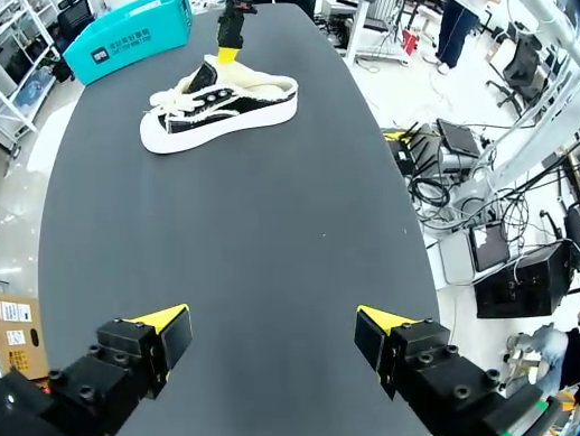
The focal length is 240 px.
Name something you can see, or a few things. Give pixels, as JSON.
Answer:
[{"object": "laces", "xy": [174, 98]}]

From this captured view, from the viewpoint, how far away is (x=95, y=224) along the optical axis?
0.29 meters

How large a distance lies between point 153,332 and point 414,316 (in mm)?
322

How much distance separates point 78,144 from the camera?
13.65 inches

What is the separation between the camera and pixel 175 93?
0.905ft

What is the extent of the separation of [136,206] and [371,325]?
35.0 centimetres

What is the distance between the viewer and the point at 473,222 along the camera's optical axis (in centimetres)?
94.1

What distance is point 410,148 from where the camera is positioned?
3.743 ft

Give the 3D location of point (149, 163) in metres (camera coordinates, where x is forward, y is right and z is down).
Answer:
(0.330, -0.227, -0.092)

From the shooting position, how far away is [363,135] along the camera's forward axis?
364 millimetres

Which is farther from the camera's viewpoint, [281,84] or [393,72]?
[393,72]

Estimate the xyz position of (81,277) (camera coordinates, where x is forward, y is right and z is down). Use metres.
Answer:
(0.264, -0.338, 0.094)

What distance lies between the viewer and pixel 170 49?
0.45 meters

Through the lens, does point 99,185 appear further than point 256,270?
Yes

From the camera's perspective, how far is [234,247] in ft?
0.97

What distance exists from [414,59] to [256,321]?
2.52 metres

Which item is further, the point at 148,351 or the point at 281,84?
the point at 281,84

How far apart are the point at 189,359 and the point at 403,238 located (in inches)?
13.17
